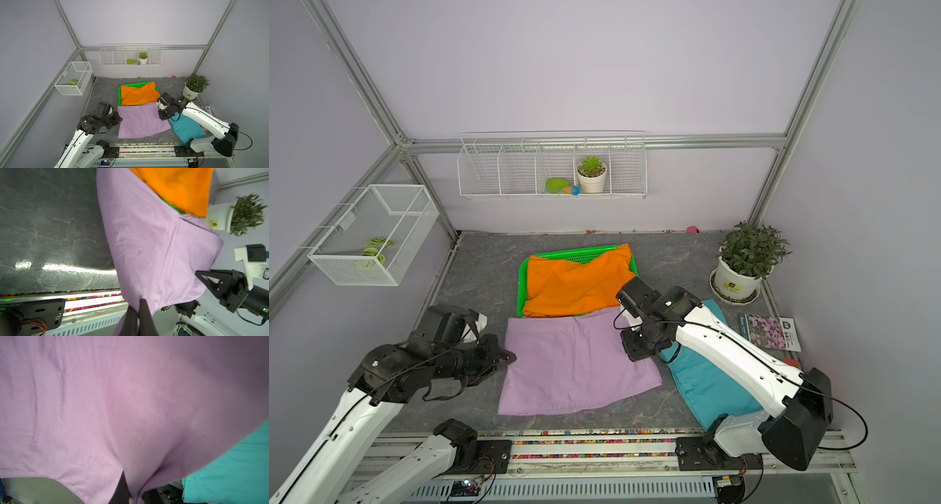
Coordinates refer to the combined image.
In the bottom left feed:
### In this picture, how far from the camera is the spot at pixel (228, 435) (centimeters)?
19.6 centimeters

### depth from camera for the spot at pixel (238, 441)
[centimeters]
19.5 centimeters

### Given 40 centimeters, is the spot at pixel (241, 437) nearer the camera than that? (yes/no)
yes

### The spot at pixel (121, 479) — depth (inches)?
2.8 inches

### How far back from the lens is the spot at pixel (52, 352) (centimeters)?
18.0 centimeters

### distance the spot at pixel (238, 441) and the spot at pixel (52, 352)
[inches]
16.1 inches

